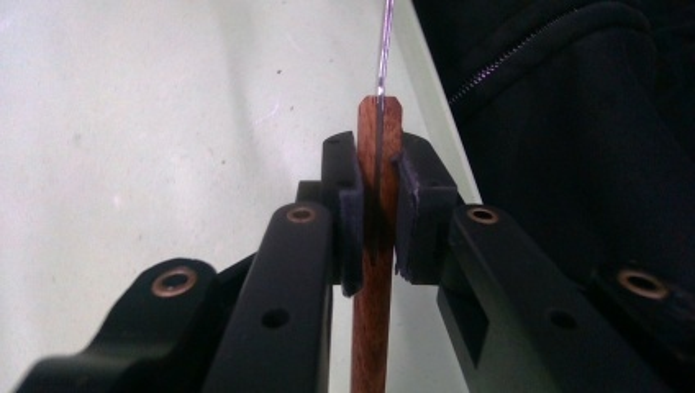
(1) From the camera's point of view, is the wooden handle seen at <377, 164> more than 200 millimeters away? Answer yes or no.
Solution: no
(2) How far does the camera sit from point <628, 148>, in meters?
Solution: Estimated at 0.154 meters.
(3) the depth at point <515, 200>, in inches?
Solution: It's about 7.2 inches away.
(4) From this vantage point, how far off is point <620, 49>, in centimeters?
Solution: Maybe 15.3 centimeters.
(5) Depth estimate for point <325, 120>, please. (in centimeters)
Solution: Estimated at 17.8 centimeters.
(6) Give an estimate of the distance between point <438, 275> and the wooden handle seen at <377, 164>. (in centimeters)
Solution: Approximately 3.1 centimeters.
